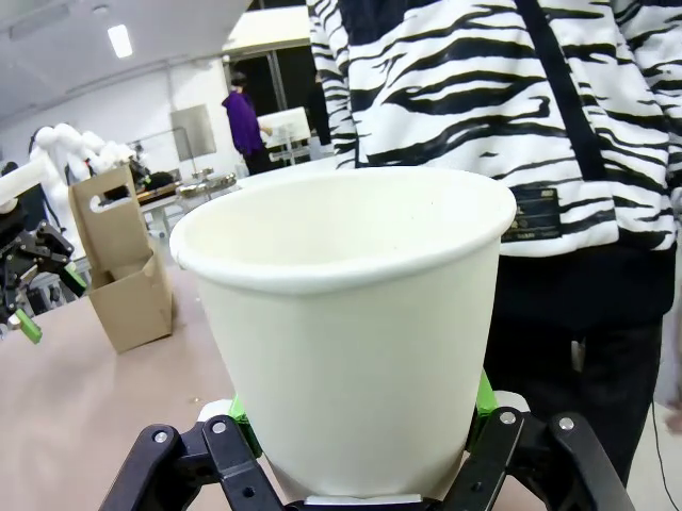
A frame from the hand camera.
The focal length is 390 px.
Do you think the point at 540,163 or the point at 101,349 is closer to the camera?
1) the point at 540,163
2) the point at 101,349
1
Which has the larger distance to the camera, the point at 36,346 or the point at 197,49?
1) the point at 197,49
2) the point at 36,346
1
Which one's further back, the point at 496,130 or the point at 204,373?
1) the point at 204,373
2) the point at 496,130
1
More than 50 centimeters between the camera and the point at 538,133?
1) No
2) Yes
1
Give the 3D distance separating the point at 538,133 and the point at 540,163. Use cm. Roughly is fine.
2 centimeters
